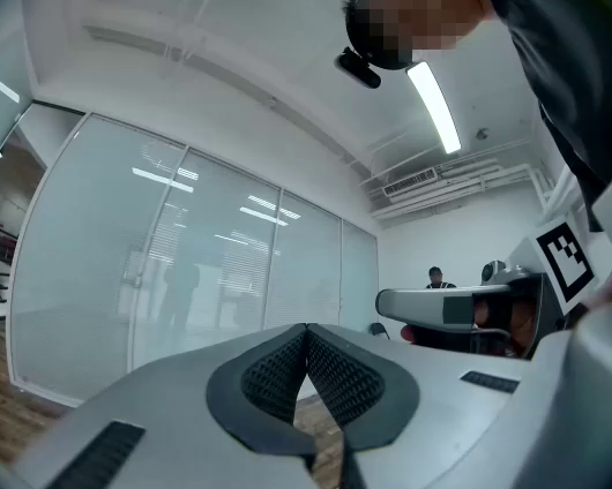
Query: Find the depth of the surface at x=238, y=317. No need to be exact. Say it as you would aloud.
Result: One hundred forty-one centimetres.
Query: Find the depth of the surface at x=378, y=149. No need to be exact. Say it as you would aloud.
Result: Two hundred forty-three centimetres.
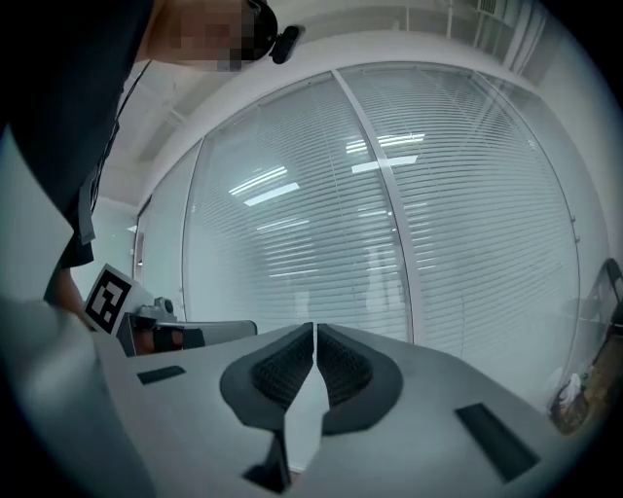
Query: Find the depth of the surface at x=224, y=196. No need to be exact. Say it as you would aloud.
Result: Sixty-four centimetres.
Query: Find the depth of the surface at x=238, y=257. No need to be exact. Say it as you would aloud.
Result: Fifty-seven centimetres.
